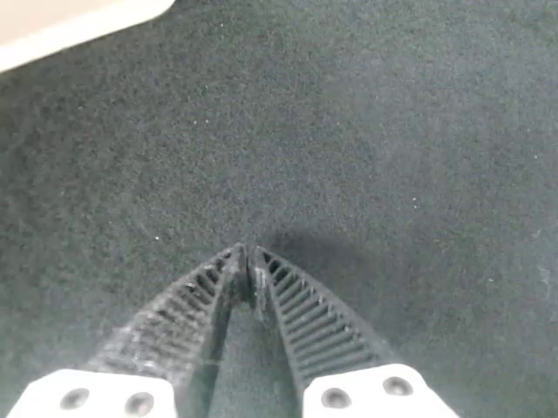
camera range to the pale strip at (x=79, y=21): 14 cm
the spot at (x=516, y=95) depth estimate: 16 cm
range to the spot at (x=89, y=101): 14 cm
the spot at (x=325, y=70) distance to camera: 15 cm
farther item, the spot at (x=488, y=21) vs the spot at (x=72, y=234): the spot at (x=488, y=21)
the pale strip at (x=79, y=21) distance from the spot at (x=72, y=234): 8 cm
